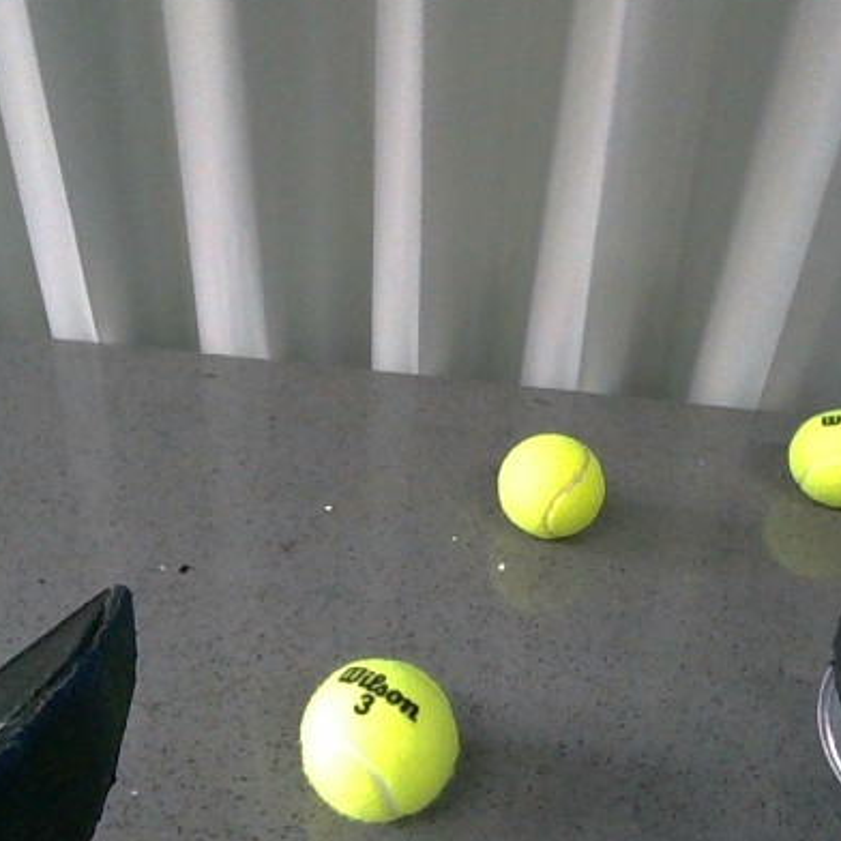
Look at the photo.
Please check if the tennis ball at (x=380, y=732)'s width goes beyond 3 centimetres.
Yes.
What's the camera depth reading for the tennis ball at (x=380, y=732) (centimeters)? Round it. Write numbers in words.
Thirty-four centimetres.
